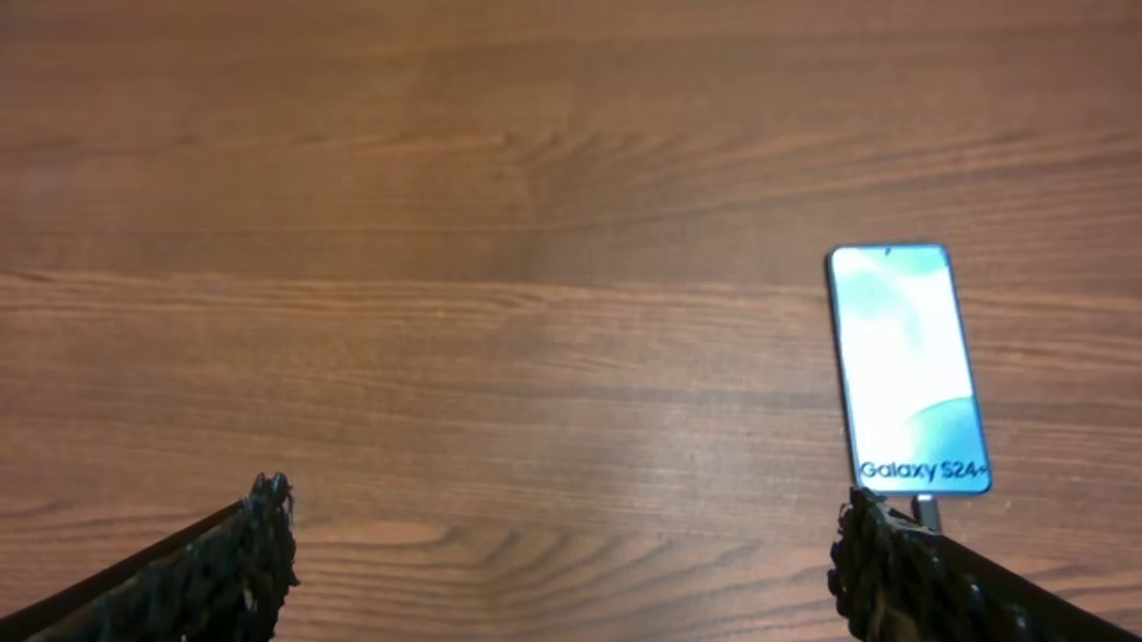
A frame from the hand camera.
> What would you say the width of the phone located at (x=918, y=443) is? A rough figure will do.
8 cm
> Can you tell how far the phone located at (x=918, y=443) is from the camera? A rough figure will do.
34 cm
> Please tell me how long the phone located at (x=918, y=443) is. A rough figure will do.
16 cm
